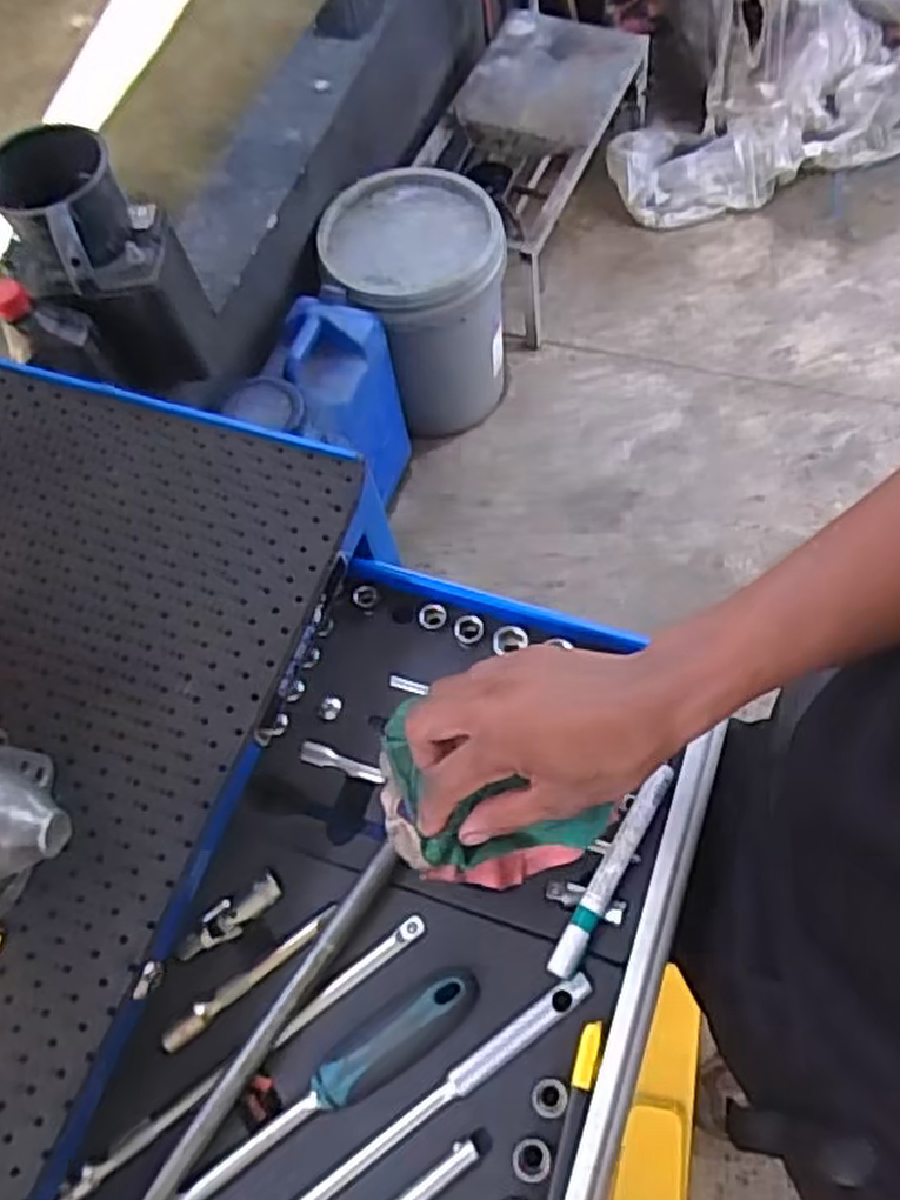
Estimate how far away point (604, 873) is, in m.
0.56
